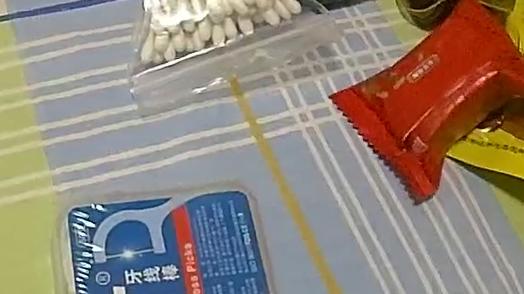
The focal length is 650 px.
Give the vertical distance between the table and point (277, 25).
0.7 in.
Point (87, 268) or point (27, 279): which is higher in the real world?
Point (87, 268).
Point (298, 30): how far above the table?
0.6 in.
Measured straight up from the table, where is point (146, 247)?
1.1 in.
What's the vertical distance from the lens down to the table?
7.1 in.
